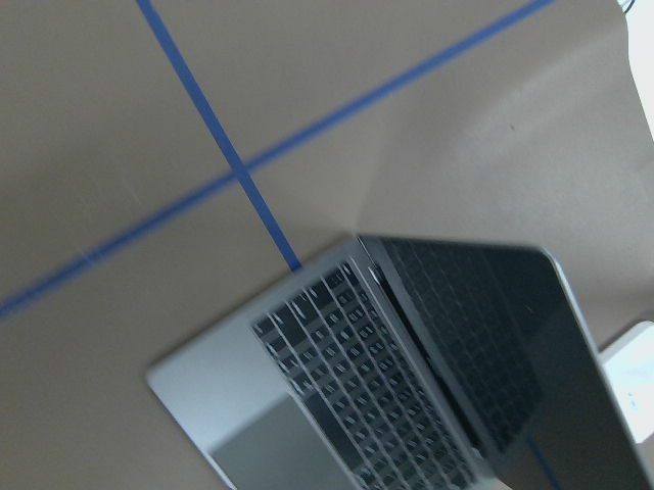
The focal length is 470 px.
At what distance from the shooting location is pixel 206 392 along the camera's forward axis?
360 mm

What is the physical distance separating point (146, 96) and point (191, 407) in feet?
0.77

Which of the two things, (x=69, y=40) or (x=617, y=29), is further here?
(x=617, y=29)

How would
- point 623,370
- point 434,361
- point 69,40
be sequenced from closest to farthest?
point 69,40
point 434,361
point 623,370

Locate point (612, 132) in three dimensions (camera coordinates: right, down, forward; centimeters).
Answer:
(27.3, -11.0, 45.2)

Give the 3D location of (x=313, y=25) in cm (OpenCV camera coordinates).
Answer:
(-1.1, -17.5, 37.2)

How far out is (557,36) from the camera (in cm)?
42.5

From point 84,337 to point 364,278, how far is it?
21.5 centimetres

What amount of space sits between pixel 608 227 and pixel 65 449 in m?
0.52

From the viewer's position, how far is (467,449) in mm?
423

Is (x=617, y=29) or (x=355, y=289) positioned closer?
(x=355, y=289)

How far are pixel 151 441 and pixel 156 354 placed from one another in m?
0.07

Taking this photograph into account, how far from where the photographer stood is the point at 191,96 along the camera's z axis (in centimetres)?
35.2

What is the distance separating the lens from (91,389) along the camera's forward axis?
35.6 centimetres

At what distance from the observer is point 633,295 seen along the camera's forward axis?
1.585 feet

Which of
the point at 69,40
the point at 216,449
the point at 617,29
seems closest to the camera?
the point at 69,40

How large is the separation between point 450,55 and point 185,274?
282 millimetres

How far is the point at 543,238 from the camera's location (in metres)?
0.45

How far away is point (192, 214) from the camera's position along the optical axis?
1.164ft

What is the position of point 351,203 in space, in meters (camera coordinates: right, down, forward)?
(0.020, -0.036, 0.390)

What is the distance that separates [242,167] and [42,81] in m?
0.15

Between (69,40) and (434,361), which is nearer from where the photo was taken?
(69,40)

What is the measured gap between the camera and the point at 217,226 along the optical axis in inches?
14.23
